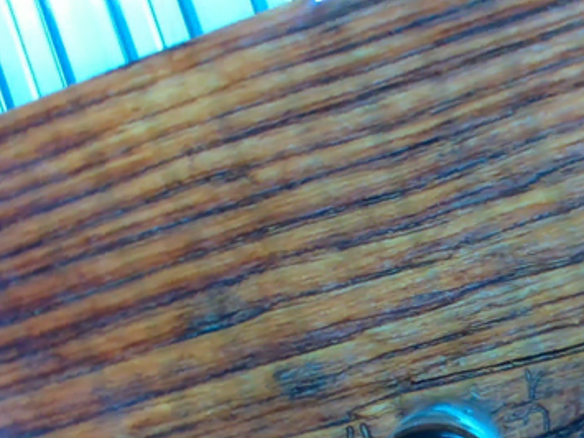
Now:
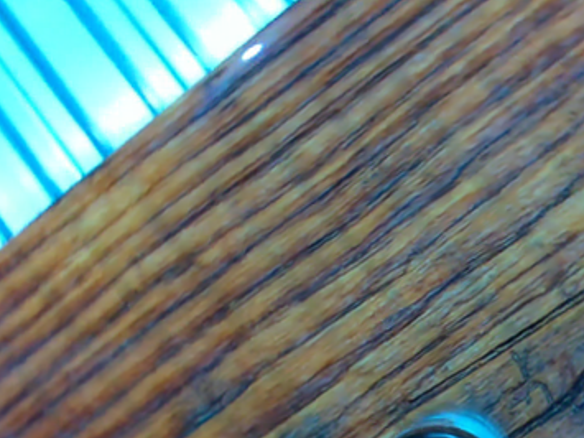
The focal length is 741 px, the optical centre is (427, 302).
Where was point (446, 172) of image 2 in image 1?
[525, 173]
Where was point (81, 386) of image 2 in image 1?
[98, 255]
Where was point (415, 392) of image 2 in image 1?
[420, 375]
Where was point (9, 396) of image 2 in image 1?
[23, 240]
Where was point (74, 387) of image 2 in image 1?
[91, 254]
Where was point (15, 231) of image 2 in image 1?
[79, 78]
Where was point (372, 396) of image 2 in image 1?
[378, 364]
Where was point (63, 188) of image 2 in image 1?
[140, 53]
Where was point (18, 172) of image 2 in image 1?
[100, 20]
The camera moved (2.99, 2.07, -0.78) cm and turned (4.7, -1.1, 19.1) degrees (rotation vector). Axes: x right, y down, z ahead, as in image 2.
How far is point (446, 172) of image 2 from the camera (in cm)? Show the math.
Match in image 1: (525, 173)
Lens distortion: small
Without the rotation = (525, 173) rotated by (-4.7, 1.1, -19.1) degrees = (501, 207)
Parallax in x = 501 − 446 = 55 px
Pixels from centre = 501 − 427 = 74 px
Depth = (focal length × move right − pixels from centre × move ahead) ÷ parallax = (741 × 2.99 − 74 × (-0.78)) ÷ 55 = (2215.59 − (-57.72)) ÷ 55 = 2273.31 ÷ 55 = 41.3 cm
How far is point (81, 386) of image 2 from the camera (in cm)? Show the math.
Match in image 1: (98, 255)
Lens distortion: small
Without the rotation = (98, 255) rotated by (-4.7, 1.1, -19.1) degrees = (126, 422)
Parallax in x = 126 − 81 = 45 px
Pixels from centre = 126 − 427 = -301 px
Depth = (focal length × move right − pixels from centre × move ahead) ÷ parallax = (741 × 2.99 − (-301) × (-0.78)) ÷ 45 = (2215.59 − 234.78) ÷ 45 = 1980.81 ÷ 45 = 44.0 cm
